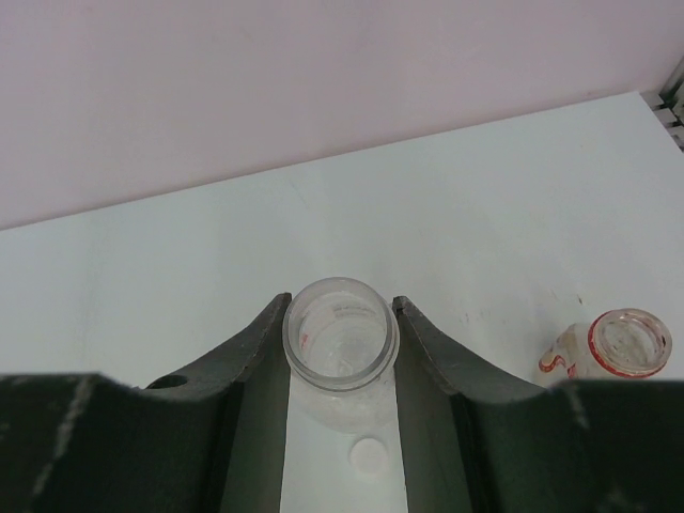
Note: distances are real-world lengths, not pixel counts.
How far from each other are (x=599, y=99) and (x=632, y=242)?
0.650 feet

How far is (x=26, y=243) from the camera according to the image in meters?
0.518

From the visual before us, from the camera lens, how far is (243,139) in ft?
1.581

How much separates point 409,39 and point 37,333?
19.80 inches

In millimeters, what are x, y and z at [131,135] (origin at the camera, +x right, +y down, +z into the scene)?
(-233, -134, 450)

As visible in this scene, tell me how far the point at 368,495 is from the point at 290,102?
0.386 m

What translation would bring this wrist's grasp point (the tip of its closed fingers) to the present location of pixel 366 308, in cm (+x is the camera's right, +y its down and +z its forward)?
(0.8, 0.1, 0.6)

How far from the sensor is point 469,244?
1.411ft

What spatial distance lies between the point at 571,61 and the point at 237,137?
38.7 cm

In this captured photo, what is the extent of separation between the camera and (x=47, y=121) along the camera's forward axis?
41.7 cm

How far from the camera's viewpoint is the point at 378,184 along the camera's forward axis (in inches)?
18.97

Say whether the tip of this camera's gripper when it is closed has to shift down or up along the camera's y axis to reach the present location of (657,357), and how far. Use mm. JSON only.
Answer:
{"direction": "down", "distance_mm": 38}

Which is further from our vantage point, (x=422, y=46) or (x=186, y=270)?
(x=186, y=270)

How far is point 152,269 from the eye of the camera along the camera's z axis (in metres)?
0.472

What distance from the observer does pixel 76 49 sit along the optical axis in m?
0.362

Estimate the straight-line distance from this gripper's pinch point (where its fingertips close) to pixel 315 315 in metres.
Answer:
0.013

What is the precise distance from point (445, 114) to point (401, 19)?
0.457ft

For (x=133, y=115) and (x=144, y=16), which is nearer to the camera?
(x=144, y=16)

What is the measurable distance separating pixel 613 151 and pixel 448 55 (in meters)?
0.215

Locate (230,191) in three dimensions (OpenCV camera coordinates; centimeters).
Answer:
(-14.2, -8.2, 50.9)

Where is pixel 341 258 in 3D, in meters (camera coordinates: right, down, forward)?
(-0.006, -0.001, 0.444)

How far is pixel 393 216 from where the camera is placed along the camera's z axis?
45.9 cm

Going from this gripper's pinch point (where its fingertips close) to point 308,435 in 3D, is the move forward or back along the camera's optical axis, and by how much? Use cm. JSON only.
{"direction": "forward", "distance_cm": 21.6}

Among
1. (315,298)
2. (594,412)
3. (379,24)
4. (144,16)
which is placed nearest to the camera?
(594,412)

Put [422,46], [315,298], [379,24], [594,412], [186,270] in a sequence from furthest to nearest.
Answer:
[186,270] → [422,46] → [379,24] → [315,298] → [594,412]

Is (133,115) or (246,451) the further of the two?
(133,115)

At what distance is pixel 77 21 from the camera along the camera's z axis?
34.4 centimetres
